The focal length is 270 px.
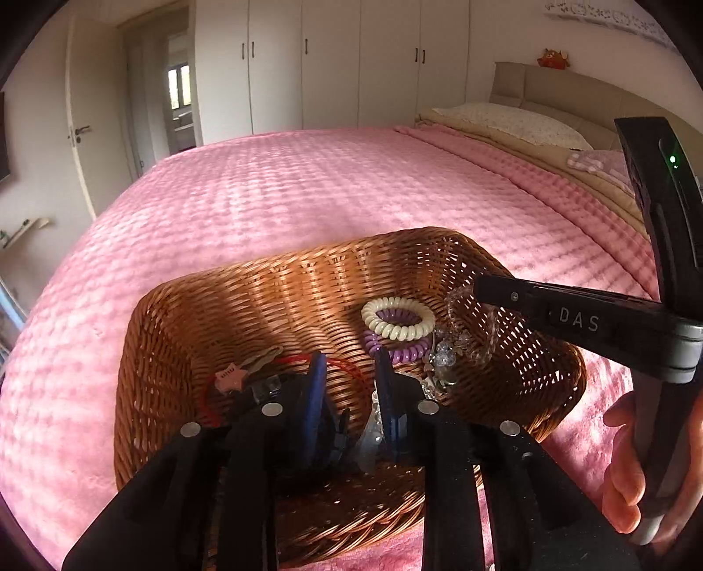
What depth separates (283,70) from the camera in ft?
4.246

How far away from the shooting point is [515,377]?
0.571 ft

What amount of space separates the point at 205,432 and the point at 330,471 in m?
0.085

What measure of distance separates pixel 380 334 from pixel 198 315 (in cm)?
14.0

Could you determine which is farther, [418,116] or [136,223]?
[418,116]

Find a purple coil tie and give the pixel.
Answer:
(398, 349)

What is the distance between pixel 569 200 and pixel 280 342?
0.773m

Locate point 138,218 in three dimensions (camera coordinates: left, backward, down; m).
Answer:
(0.424, -0.400, -0.144)

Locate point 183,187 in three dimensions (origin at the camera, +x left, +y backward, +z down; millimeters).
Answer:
(387, -506, -238)

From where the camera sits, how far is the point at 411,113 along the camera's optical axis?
175.2 centimetres

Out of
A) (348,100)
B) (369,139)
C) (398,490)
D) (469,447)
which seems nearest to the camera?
(469,447)

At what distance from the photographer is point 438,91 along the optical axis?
65.06 inches

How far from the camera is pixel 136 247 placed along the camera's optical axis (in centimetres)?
31.7

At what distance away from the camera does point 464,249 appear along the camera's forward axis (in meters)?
0.227

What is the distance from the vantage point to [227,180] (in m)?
0.517

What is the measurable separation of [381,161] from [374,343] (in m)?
0.574

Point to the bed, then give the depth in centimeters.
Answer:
(308, 189), 45.8 centimeters

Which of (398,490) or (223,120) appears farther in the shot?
(223,120)

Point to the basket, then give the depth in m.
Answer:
(281, 281), 0.205 m

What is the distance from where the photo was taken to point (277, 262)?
199 mm
